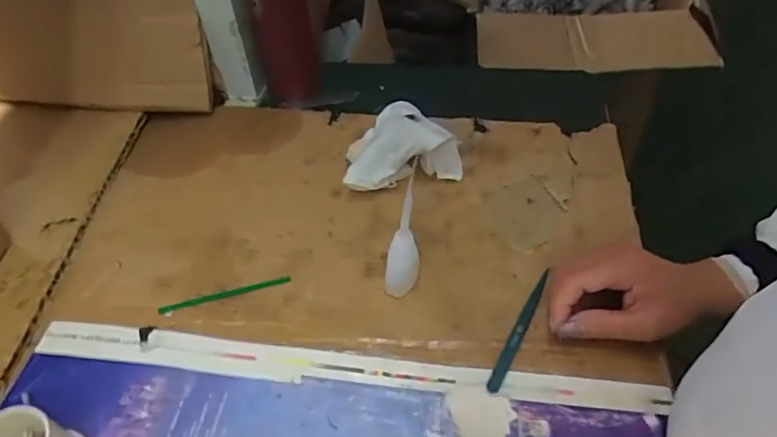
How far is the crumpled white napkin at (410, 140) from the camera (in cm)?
53.0
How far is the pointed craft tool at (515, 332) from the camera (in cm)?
41.8
